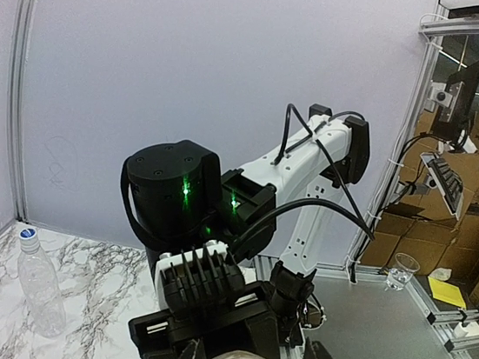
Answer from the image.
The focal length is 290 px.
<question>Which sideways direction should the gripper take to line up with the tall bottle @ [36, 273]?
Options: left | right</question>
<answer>left</answer>
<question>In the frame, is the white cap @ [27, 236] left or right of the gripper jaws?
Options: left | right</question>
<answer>left</answer>
